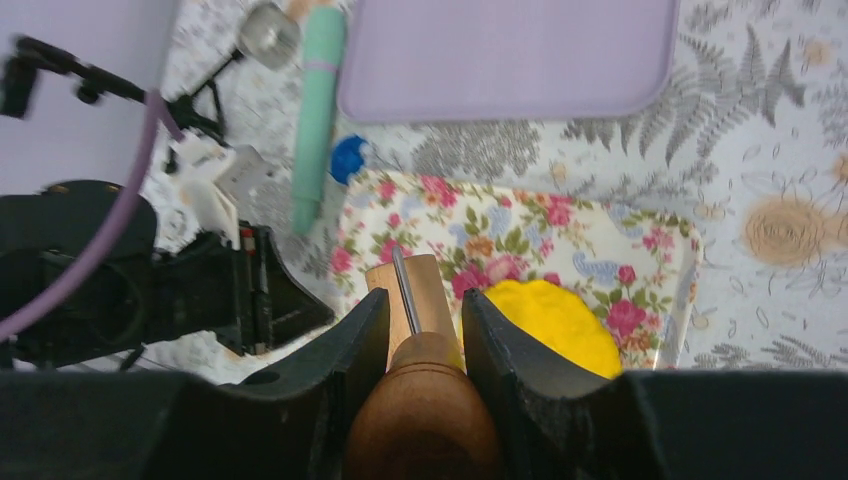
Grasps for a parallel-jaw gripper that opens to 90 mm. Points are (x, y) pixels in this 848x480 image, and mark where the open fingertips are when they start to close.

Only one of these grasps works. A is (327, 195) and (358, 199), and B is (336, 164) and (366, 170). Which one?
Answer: B

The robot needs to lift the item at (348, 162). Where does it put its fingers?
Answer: [[337, 199], [364, 120]]

